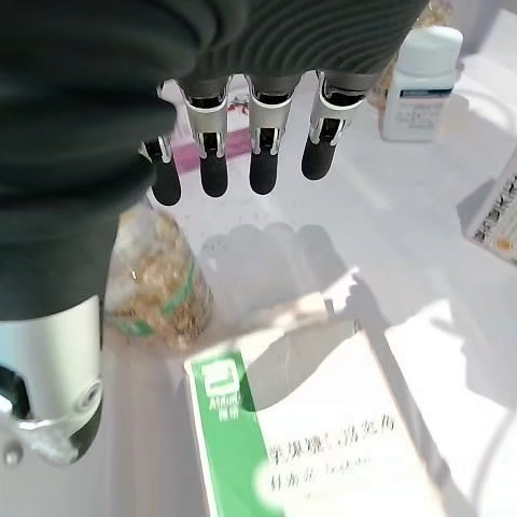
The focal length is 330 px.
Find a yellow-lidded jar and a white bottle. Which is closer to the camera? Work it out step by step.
Yellow-lidded jar: at (159, 284), depth ≈ 15.6 cm
White bottle: at (422, 85), depth ≈ 23.3 cm
Compare the depths: 15.6 < 23.3
Closer: yellow-lidded jar
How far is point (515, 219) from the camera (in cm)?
16.9
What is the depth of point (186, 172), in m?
0.29
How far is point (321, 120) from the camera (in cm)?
10.3
